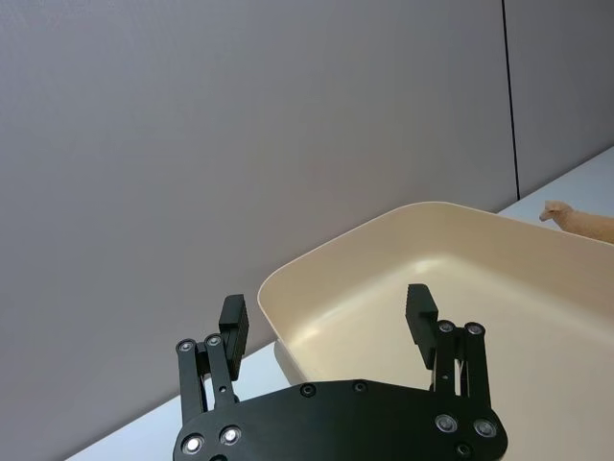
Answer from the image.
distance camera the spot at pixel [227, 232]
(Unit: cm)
Maybe 37.4 cm.
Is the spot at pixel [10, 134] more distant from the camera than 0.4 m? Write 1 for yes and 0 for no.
0
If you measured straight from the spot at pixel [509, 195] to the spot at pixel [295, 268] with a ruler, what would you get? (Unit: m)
The distance is about 0.352 m.
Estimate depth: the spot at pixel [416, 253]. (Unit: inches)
Close to 18.4 in.
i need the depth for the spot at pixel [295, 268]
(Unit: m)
Approximately 0.407 m.
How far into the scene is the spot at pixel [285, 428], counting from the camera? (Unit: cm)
Approximately 11.2 cm.
